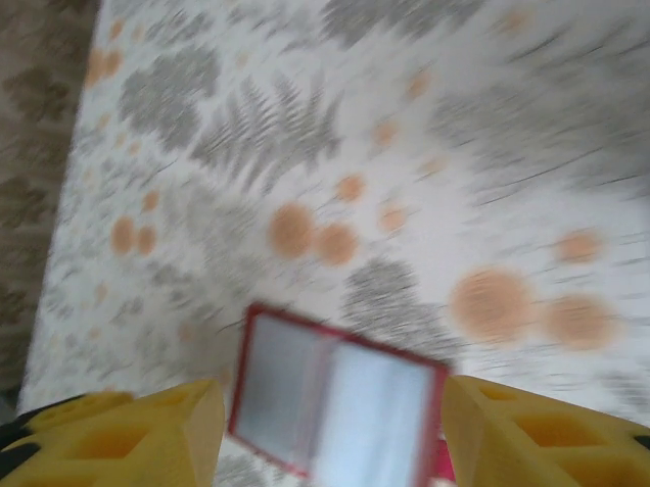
Input: Going by depth from the camera, is the point at column 511, row 450 the nearer one relative to the card holder at column 335, row 407? Return a boolean.
Output: True
Input: What depth would a depth sensor at the camera report for the point at column 482, row 296 in metres?
Output: 0.222 metres.
Input: Is the point at column 349, row 382 located more distant from the camera compared to the point at column 623, row 390? Return a boolean.
Output: True
Input: Need depth of the point at column 510, row 426 from the camera. Use metres.
Output: 0.067 metres.
Input: Checking: how far is the point at column 298, row 238 from my camera right now in metres?
Output: 0.293 metres.
